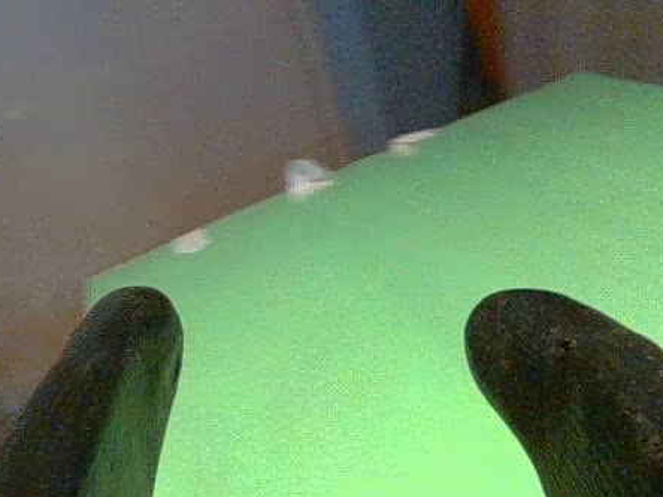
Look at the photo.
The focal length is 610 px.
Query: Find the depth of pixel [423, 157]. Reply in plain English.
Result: Measured from the camera, pixel [423, 157] is 65.7 cm away.
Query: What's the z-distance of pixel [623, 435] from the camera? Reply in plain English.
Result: Looking through the camera, pixel [623, 435] is about 6.7 cm away.
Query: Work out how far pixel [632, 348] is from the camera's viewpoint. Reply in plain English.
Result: As far as I can tell, pixel [632, 348] is 7.7 cm from the camera.
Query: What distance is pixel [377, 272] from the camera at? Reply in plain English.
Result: Pixel [377, 272] sits 49.3 cm from the camera.
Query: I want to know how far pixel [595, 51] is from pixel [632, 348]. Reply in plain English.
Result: The distance from pixel [595, 51] to pixel [632, 348] is 90.2 cm.
